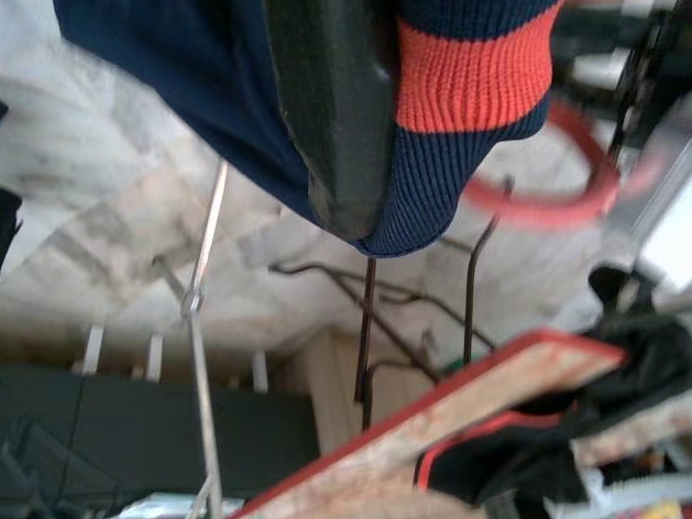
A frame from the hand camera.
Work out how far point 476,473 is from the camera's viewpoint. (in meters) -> 0.651 metres.
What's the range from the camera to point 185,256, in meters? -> 1.173 metres.
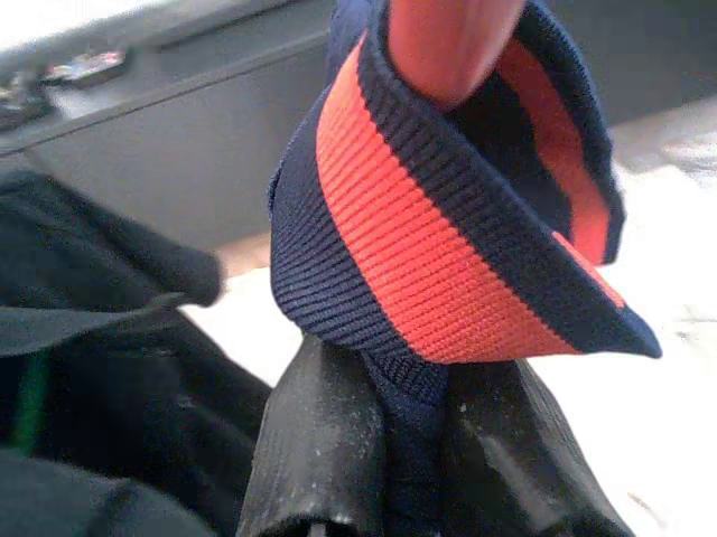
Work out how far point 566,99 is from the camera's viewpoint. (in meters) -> 0.077 metres.
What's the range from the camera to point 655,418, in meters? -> 0.707 metres.
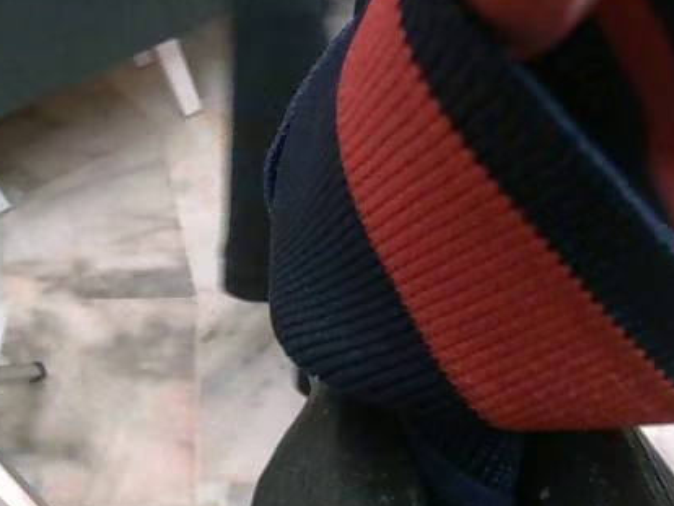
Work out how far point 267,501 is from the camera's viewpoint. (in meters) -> 0.060 metres.
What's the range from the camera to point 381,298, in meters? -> 0.057 metres.
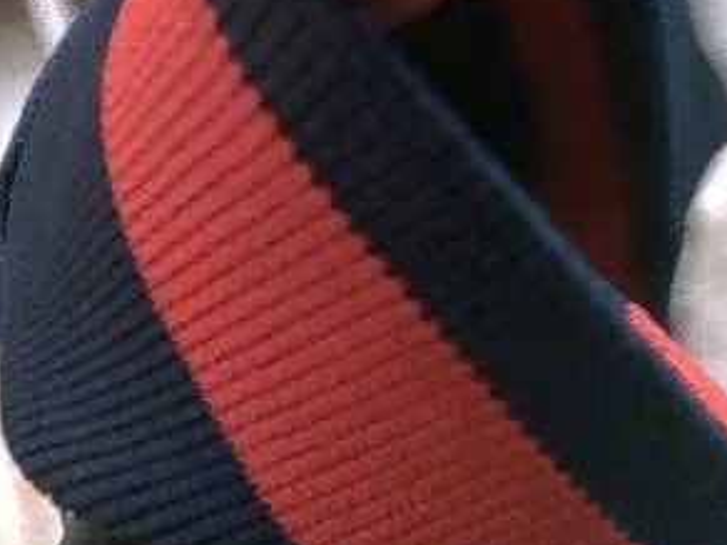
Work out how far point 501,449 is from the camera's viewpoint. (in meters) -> 0.055 metres.
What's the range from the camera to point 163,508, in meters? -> 0.058 metres.
